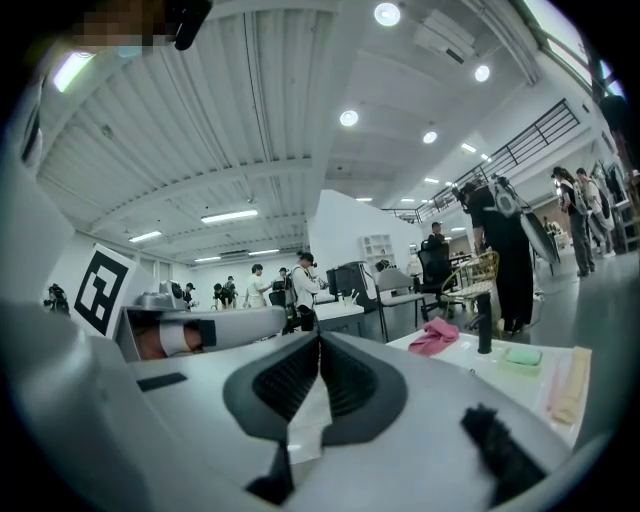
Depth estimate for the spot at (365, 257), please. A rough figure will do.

4.0 m

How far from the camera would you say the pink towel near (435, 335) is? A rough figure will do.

0.4 m

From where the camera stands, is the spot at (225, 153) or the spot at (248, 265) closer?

the spot at (225, 153)

